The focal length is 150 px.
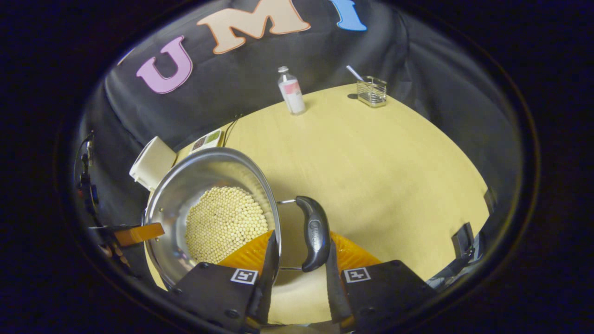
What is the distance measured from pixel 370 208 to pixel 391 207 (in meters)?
0.04

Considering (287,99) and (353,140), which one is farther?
(287,99)

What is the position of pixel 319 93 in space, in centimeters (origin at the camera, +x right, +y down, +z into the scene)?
(9.3, -37.4, 56.0)

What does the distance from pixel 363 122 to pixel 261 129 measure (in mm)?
329

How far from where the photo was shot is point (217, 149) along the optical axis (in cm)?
19.5

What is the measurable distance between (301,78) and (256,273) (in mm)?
682

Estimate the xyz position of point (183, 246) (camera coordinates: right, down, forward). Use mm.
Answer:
(-218, 162, 184)

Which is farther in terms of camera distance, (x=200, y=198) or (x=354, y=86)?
(x=354, y=86)

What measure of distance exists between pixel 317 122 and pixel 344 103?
0.16 metres

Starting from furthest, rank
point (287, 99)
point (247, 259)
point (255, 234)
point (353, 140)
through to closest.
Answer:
1. point (287, 99)
2. point (353, 140)
3. point (255, 234)
4. point (247, 259)

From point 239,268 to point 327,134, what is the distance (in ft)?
1.26

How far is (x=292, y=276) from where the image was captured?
0.627 ft

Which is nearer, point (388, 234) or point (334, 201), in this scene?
point (388, 234)

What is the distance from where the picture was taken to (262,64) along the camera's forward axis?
424mm

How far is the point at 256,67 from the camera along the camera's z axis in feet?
1.41

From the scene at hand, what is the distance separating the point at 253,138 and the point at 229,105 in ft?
0.87

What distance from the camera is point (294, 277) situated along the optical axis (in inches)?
7.48

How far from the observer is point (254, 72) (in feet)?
1.46

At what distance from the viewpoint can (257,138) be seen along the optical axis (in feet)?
1.47

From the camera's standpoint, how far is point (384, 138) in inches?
13.04

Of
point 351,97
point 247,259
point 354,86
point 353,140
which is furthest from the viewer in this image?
point 354,86

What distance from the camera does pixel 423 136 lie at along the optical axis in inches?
11.79

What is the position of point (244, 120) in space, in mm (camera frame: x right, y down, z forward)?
(-220, -233, 556)
